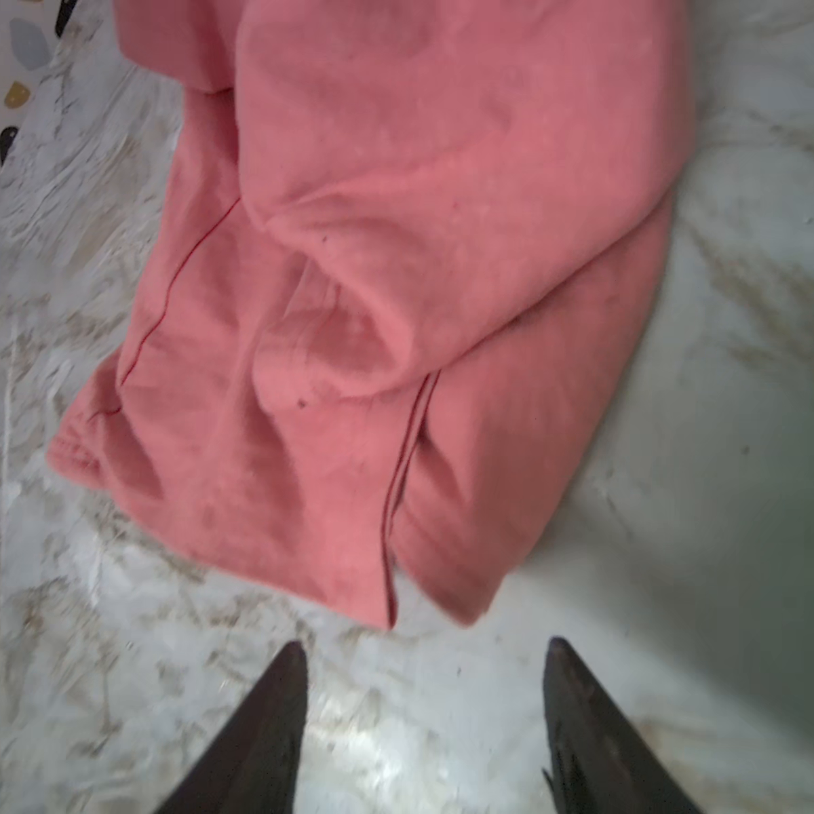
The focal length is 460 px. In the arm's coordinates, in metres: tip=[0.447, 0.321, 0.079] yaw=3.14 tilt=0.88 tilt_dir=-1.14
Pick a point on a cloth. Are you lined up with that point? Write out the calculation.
Cloth: pixel (342, 408)
Spot straight below the gripper: (502, 626)
Gap right in the image: about -0.040 m
Gap up in the image: about 0.063 m
Image right, in the arm's axes = (cos(yaw), sin(yaw)) = (cos(3.14), sin(3.14)) = (-1.000, 0.002)
Image up, in the arm's axes = (-sin(yaw), cos(yaw)) = (-0.002, -1.000)
Move = gap right * image right + gap up * image up = -0.040 * (-1.000, 0.002) + 0.063 * (-0.002, -1.000) = (0.040, -0.063) m
Target = tip + move = (0.447, 0.321) + (0.040, -0.063) = (0.487, 0.258) m
Length of the move = sqrt(0.040^2 + (-0.063)^2) = 0.075 m
Lined up (within 0.02 m)? 0.075 >= 0.02, so no
